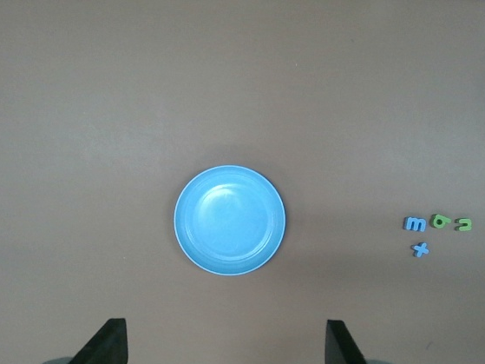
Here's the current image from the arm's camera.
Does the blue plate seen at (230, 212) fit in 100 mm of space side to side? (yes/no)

No

